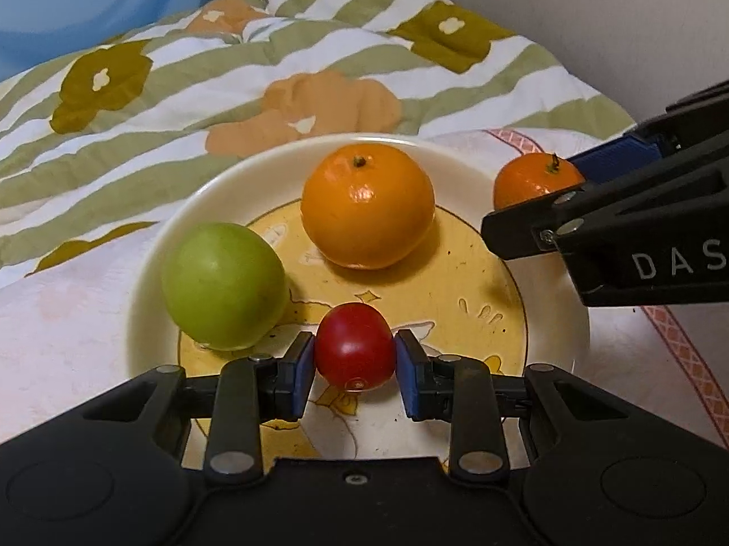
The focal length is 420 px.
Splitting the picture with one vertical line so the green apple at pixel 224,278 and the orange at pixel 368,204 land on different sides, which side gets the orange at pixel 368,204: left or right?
right
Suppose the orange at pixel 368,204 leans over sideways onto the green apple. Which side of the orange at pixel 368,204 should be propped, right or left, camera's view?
left
